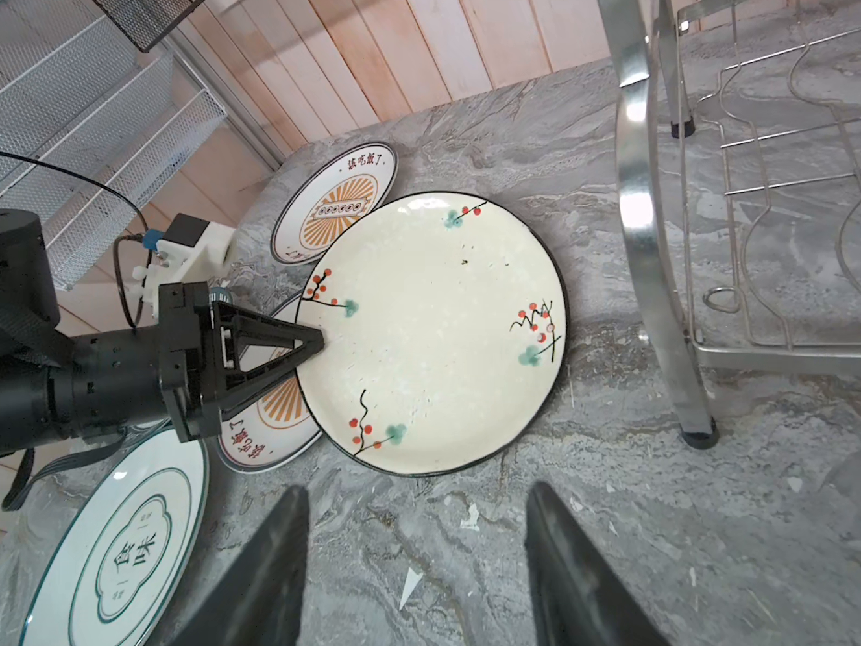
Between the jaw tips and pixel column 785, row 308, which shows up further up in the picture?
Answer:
pixel column 785, row 308
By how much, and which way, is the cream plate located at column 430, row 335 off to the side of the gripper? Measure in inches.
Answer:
right 0.6 inches
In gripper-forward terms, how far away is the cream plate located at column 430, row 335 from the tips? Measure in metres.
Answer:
0.212 metres
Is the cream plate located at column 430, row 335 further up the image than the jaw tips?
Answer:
yes
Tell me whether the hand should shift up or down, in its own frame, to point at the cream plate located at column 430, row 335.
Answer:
down
